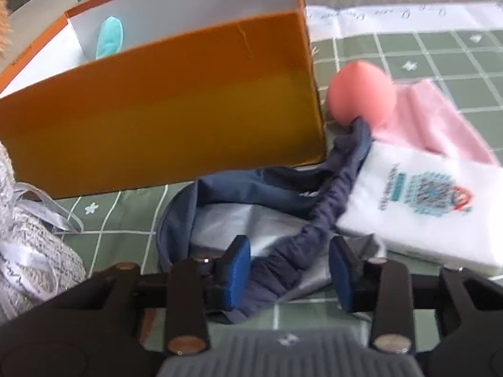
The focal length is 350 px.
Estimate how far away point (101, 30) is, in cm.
34.7
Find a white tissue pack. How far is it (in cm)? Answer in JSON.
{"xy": [432, 206], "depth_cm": 18.3}
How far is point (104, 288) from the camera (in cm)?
8.1
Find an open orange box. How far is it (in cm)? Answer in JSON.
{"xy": [165, 99], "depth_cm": 19.9}
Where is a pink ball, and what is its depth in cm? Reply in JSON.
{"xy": [360, 96], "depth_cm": 23.5}
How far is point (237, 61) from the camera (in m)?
0.185
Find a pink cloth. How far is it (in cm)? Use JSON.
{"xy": [437, 122], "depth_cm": 24.2}
